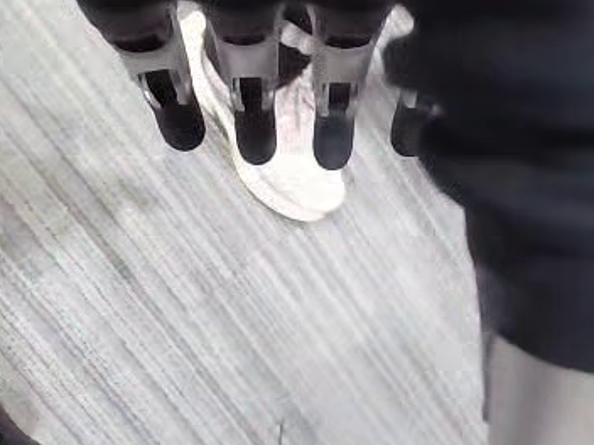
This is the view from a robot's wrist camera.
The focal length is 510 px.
the spot at pixel (414,44) z distance from camera (cm):
7
farther target (the spot at pixel (115,76), the spot at pixel (527,233)):
spot at pixel (115,76)
estimated depth of the spot at pixel (181,218) (cm):
62
measured distance the spot at pixel (527,233) to the spot at pixel (154,160) (cm):
58
depth to the spot at pixel (402,432) (cm):
67
camera depth of the spot at pixel (154,160) (cm):
62
the spot at pixel (102,154) range from camera (cm):
60
estimated 3D distance, the spot at pixel (181,218) to the spot at pixel (102,154) (cm):
11
